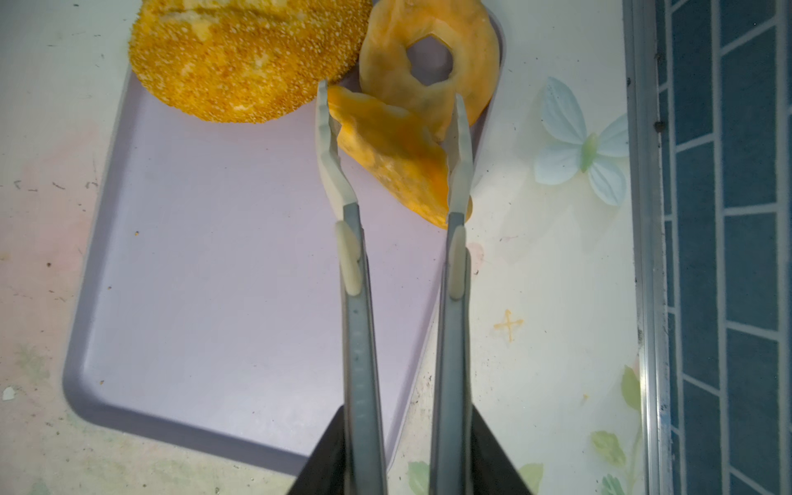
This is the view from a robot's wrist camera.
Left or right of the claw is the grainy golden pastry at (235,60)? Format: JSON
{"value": "left"}

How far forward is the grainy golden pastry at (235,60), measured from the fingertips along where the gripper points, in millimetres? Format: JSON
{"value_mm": 141}

